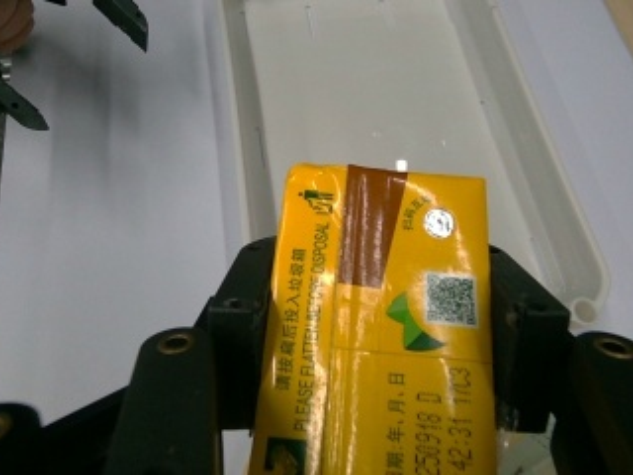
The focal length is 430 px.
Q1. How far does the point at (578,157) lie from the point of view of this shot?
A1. 0.321 m.

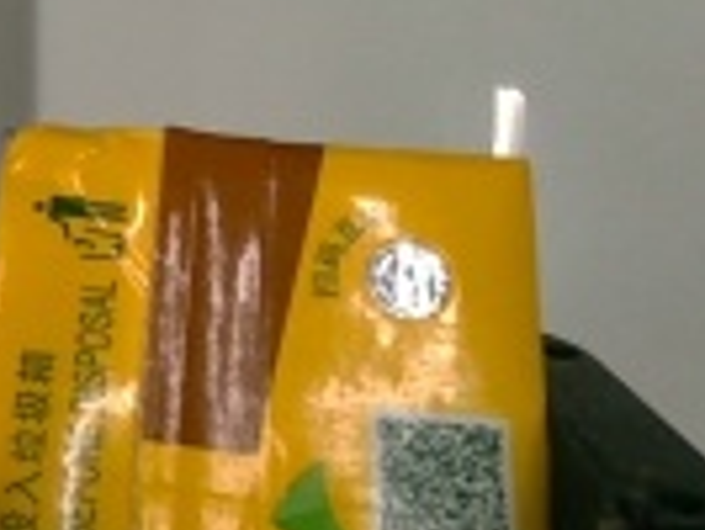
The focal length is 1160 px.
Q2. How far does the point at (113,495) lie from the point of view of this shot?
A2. 0.078 m.

